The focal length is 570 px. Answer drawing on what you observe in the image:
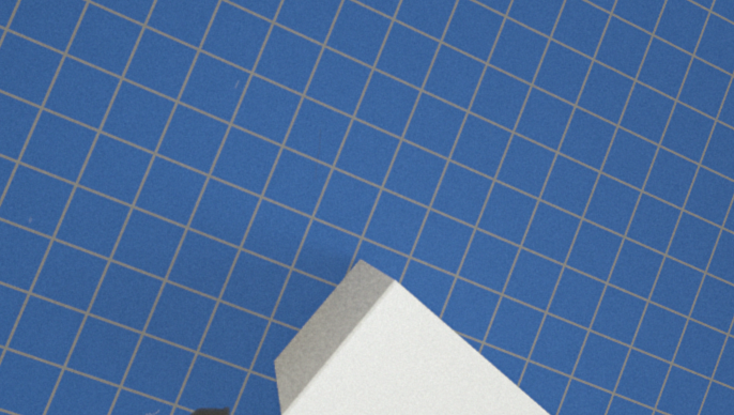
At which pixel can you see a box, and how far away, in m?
(399, 382), 0.169 m

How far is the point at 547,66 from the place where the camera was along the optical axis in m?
0.236

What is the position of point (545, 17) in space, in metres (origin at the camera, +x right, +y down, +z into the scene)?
(0.072, -0.077, 0.235)

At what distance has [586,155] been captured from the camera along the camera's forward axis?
0.240m

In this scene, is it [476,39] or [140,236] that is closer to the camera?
[140,236]

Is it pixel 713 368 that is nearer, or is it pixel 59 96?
pixel 59 96

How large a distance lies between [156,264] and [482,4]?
162mm

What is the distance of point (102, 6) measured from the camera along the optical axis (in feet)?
0.659

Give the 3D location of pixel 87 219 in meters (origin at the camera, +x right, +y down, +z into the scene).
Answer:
(-0.101, 0.004, 0.202)

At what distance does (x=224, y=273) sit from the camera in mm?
212

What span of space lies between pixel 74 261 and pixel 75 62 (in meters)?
0.071

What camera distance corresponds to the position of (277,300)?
216mm

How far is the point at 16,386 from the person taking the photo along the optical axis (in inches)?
7.82

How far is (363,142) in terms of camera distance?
0.726 feet

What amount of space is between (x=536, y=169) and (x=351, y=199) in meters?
0.078

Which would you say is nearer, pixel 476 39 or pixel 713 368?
pixel 476 39

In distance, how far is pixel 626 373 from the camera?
0.247 m

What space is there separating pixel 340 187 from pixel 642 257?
13.2 cm
